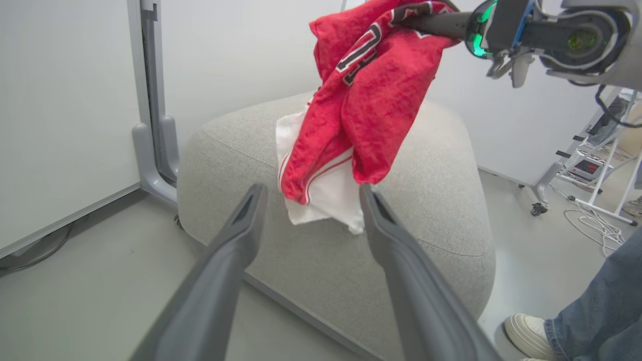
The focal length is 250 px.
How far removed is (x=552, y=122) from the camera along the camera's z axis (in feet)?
3.72

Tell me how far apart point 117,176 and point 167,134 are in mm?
159

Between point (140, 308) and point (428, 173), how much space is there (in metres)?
0.60

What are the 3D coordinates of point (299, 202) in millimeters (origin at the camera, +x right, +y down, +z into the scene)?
(-21, 32, 257)

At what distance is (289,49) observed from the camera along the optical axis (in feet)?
3.35

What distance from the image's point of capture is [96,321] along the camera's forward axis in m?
0.43

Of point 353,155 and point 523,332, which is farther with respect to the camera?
point 523,332

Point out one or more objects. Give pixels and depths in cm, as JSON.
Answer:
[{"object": "seat", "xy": [441, 200], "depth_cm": 36.0}, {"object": "clothing", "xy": [373, 96], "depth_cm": 22.5}]

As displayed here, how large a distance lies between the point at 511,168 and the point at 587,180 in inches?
47.62

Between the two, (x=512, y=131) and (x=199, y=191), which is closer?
(x=199, y=191)

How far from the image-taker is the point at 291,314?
520 mm

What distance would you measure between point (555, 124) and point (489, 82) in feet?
1.30

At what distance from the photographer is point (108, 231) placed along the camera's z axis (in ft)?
1.93

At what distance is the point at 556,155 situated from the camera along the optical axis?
119.6 cm

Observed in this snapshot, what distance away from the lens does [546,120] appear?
44.76 inches

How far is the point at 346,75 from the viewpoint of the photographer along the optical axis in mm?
234

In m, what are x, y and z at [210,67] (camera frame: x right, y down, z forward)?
(-0.316, -0.306, 0.709)

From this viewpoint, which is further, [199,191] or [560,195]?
[560,195]
